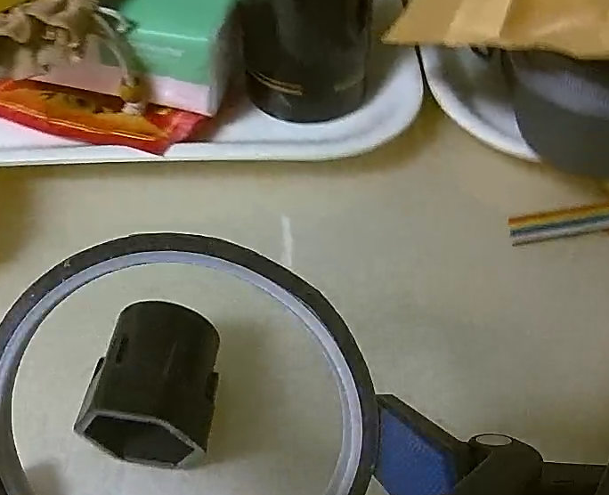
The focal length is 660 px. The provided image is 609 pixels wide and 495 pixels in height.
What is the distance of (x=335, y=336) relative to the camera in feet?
0.436

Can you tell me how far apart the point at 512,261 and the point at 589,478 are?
0.674 ft

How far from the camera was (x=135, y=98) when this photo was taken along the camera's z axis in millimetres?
304

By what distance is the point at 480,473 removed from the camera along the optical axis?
0.292ft

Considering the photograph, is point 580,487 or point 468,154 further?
point 468,154

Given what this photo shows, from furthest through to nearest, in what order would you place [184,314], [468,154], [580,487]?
[468,154] → [184,314] → [580,487]

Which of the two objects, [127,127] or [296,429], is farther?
[127,127]

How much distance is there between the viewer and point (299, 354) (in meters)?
0.254

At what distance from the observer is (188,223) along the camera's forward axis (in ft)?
0.962

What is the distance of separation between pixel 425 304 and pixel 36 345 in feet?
0.519

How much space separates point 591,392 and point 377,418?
5.98 inches

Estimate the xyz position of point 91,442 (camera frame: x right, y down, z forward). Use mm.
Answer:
(-71, 67, 214)

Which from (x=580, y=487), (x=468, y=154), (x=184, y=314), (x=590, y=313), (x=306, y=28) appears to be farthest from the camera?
(x=468, y=154)

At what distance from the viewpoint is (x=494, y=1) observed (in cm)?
25.1

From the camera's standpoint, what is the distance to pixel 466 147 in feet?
1.061

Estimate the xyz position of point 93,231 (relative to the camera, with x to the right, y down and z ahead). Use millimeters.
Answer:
(-94, -7, 290)

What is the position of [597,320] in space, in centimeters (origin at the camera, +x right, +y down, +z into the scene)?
(12.6, 3.0, 26.3)

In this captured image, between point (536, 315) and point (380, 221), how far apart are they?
3.15 inches

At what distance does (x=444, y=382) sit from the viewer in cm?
24.7

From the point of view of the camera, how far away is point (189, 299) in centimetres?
26.8

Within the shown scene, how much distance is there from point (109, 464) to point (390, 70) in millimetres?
234

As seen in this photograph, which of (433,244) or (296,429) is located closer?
(296,429)

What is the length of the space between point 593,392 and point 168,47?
23.2 centimetres
